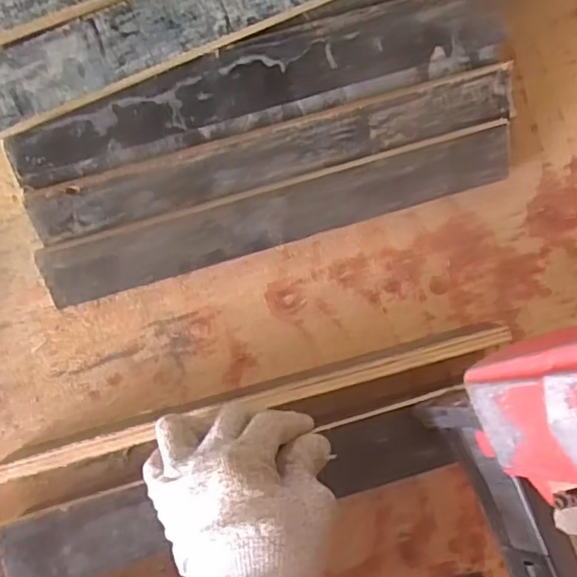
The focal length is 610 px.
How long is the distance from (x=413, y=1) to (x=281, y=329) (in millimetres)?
259

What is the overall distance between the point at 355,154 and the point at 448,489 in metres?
0.268

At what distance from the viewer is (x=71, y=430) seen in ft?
1.535

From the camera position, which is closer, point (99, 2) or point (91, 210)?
point (99, 2)

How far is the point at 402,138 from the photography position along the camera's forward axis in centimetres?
46.9

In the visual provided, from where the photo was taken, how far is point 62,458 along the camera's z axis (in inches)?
16.55

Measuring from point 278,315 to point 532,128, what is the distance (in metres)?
0.261

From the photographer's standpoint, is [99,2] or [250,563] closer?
[250,563]

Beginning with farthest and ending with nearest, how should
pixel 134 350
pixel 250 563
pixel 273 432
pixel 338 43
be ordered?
pixel 134 350, pixel 338 43, pixel 273 432, pixel 250 563

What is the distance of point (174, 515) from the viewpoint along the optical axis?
1.216 feet

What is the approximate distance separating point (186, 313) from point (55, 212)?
12.2 centimetres

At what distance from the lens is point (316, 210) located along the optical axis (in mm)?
475

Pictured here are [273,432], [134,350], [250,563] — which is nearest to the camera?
[250,563]

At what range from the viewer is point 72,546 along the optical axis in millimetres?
403

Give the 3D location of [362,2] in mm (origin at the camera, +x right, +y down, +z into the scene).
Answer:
(53, -203, 435)

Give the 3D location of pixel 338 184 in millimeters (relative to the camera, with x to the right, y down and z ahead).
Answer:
(39, -80, 471)

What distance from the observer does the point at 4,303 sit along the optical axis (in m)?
0.479

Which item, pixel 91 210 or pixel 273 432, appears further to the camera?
pixel 91 210

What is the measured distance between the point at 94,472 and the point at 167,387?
8.3 cm

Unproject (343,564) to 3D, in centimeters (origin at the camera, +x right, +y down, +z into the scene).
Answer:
(4.2, 20.9, 46.6)

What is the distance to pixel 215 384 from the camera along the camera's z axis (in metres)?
0.478

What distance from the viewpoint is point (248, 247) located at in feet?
1.564

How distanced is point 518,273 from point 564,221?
0.192 ft
